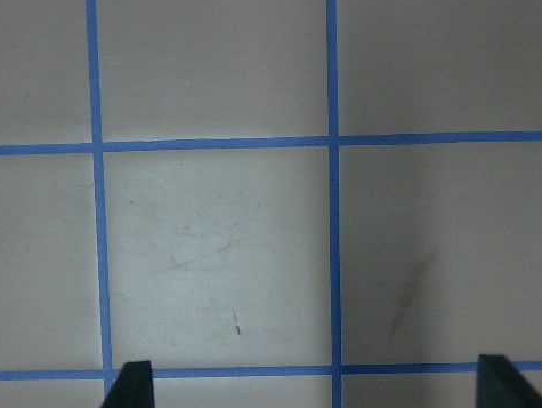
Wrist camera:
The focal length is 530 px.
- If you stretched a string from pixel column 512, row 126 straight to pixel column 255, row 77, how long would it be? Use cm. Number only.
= 26.4
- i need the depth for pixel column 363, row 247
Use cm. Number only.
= 54.6
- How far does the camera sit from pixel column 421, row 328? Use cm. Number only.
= 55.6
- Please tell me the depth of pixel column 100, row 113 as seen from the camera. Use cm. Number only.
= 53.2
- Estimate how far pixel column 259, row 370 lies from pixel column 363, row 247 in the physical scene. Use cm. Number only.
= 16.9
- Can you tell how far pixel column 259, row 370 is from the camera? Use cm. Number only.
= 56.2
